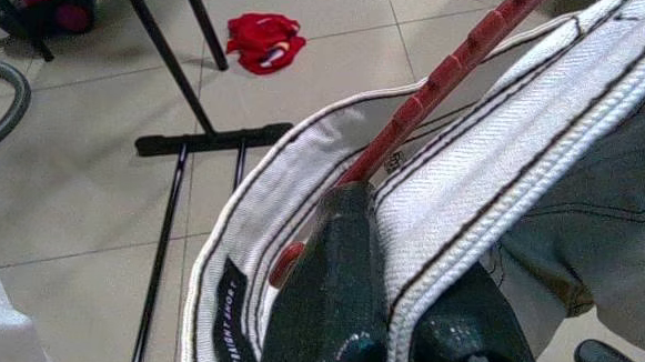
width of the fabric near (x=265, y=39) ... 0.194 m
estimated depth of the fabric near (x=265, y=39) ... 1.084 m
